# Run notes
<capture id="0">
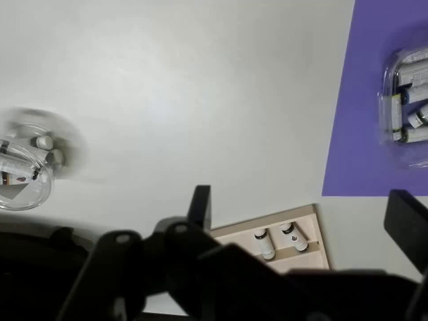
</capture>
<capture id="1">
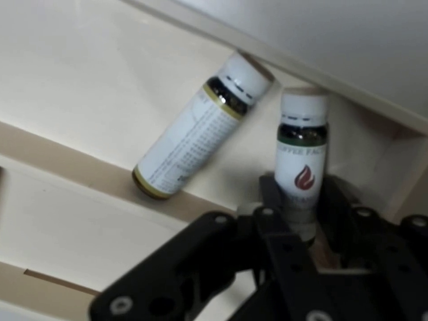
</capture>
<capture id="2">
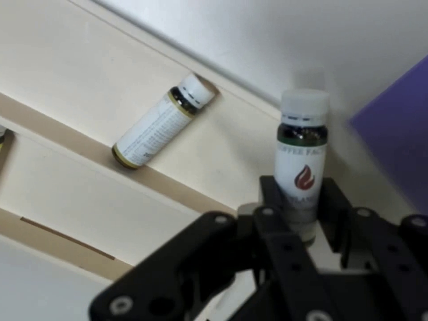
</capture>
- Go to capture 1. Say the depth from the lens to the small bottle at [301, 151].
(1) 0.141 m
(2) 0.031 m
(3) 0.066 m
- 1
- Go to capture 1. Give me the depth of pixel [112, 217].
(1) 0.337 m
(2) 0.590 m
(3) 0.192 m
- 3
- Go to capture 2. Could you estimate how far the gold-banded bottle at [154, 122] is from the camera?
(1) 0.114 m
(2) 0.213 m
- 2
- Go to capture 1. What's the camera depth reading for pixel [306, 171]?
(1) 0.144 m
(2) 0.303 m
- 1
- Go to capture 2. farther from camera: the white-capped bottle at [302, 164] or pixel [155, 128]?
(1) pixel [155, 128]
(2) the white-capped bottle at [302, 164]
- 1
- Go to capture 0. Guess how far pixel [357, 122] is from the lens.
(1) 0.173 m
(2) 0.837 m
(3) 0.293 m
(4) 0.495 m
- 4
